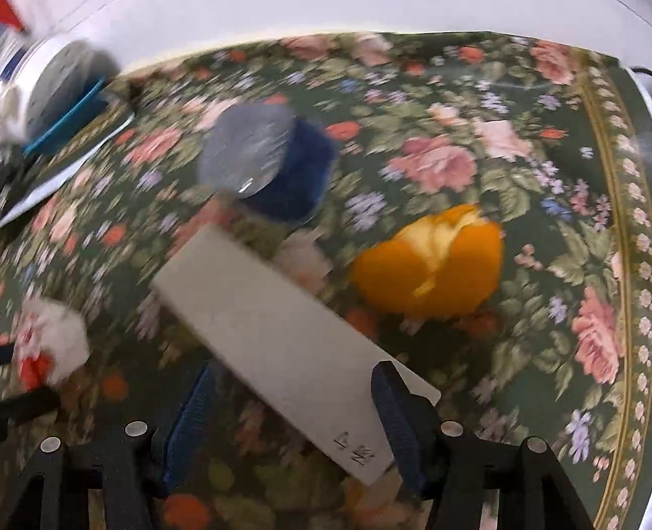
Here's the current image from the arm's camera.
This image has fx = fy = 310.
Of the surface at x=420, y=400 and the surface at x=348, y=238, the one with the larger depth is the surface at x=348, y=238.
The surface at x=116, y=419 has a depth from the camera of 13.2 cm.
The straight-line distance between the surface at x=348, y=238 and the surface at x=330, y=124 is 11.2 cm.
